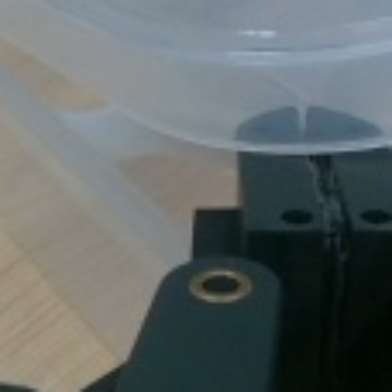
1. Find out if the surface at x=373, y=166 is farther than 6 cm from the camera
Yes
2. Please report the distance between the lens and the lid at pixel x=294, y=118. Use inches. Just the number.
3.8
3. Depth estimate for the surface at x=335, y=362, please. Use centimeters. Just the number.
8.8
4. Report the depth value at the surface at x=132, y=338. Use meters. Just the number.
0.209
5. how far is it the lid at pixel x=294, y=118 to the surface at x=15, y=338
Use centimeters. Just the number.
15.7
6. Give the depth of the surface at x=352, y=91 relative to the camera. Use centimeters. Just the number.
9.4
